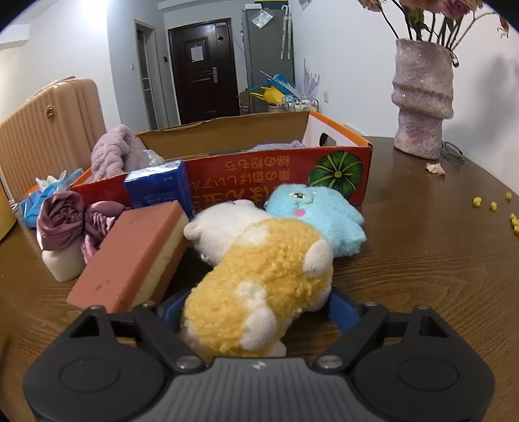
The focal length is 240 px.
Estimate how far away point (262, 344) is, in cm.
9.4
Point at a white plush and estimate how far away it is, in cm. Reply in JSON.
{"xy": [224, 227], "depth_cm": 14.9}
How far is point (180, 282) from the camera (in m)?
0.188
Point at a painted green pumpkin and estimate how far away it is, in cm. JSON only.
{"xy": [336, 172], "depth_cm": 22.9}
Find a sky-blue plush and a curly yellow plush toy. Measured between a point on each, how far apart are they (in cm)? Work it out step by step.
Sky-blue plush: pixel (318, 214), depth ≈ 18.1 cm
Curly yellow plush toy: pixel (259, 286), depth ≈ 10.3 cm
Gap in the image plane ≈ 5.8 cm
Depth gap = 18.1 − 10.3 = 7.8 cm
Distance = √(gap in the image plane² + depth gap²) = √(5.8² + 7.8²) = 9.7 cm
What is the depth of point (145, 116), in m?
2.819
